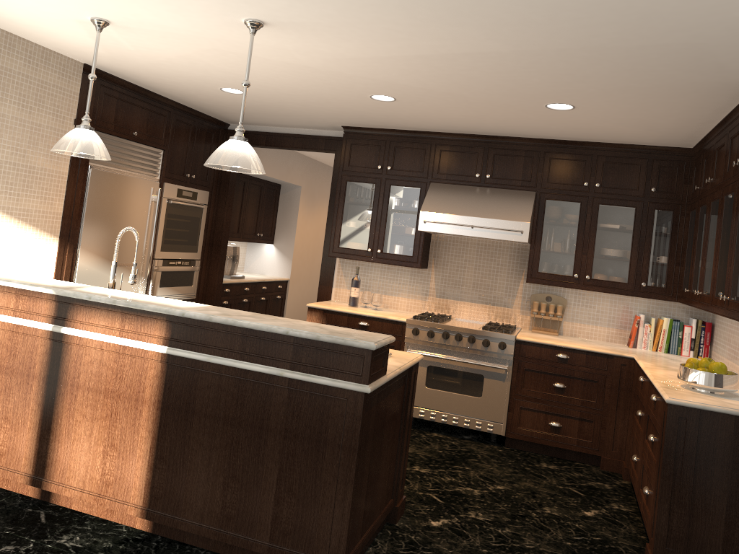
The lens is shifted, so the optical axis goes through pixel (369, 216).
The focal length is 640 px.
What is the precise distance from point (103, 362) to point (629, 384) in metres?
3.79

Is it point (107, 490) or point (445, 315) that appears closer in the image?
point (107, 490)

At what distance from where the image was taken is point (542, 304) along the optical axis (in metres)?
5.59

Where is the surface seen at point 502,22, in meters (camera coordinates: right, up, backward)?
(0.61, 0.89, -2.92)

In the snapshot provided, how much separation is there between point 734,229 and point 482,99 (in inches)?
68.7

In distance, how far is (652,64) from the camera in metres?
3.25

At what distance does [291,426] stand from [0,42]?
10.3ft

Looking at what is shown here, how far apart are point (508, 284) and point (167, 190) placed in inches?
128

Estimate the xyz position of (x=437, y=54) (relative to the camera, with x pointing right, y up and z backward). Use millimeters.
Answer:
(376, 896, -3513)

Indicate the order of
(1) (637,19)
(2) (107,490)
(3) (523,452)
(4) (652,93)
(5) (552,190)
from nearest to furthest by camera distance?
1. (1) (637,19)
2. (2) (107,490)
3. (4) (652,93)
4. (3) (523,452)
5. (5) (552,190)

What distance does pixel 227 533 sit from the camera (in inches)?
113

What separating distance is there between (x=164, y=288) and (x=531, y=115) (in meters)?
3.65

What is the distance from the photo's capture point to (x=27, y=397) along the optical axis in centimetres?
326

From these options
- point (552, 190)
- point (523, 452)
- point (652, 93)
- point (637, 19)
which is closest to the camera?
point (637, 19)

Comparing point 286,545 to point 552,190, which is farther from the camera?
point 552,190

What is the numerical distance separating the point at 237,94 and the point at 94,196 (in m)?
1.39

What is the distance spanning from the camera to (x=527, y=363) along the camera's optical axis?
16.8 ft

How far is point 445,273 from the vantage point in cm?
599

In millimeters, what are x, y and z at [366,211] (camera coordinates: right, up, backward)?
(-24, 48, -5961)

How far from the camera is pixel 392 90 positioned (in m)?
4.45

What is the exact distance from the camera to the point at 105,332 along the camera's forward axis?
10.3ft

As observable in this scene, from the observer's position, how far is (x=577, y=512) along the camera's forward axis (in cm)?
398

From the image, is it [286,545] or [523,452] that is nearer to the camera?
[286,545]
